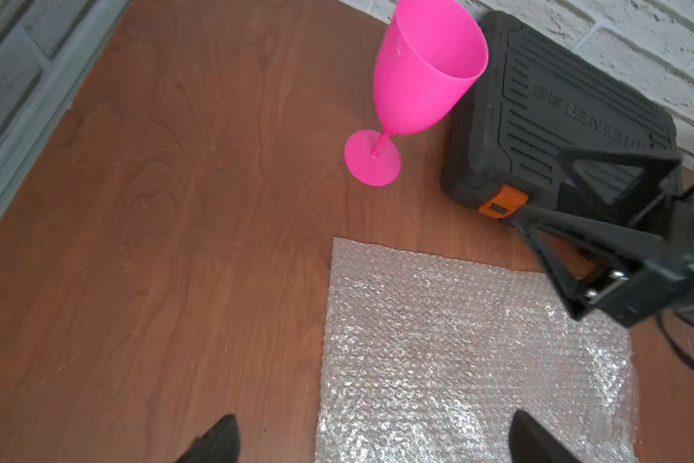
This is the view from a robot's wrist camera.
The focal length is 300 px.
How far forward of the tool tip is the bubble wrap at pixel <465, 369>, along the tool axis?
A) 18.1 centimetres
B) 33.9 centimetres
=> A
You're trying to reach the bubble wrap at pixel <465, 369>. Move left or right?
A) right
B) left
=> A
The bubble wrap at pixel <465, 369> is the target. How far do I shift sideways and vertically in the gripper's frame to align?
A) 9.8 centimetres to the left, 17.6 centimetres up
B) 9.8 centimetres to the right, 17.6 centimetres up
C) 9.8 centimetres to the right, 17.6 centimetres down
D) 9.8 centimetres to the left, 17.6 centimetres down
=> C
